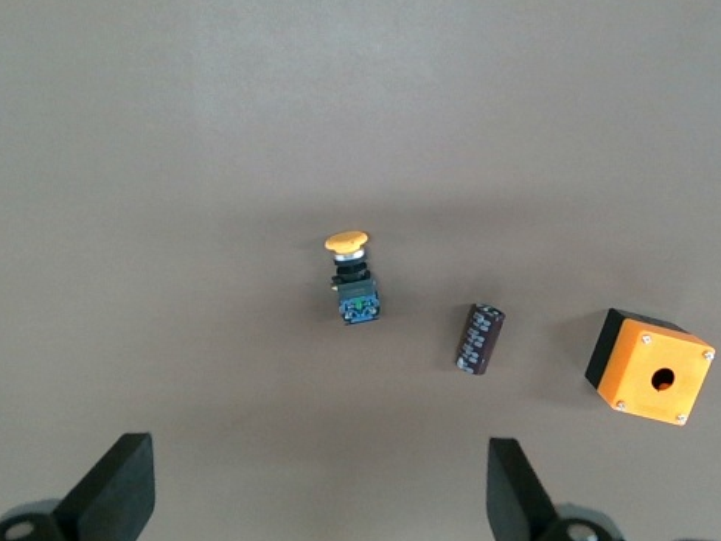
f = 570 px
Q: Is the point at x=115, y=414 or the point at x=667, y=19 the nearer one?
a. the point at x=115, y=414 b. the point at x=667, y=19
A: b
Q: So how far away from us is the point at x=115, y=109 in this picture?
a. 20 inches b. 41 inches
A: a
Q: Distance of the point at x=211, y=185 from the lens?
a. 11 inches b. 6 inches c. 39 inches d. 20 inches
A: d
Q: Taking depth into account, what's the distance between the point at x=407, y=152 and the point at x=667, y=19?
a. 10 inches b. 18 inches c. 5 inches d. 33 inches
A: a
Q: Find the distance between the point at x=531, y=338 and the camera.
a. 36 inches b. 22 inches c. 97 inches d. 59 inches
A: b
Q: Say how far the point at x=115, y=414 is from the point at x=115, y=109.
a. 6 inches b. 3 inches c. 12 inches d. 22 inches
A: c
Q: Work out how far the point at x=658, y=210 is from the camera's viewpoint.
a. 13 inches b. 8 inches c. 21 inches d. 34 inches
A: c
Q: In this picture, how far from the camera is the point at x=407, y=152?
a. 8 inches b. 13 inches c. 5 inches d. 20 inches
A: d
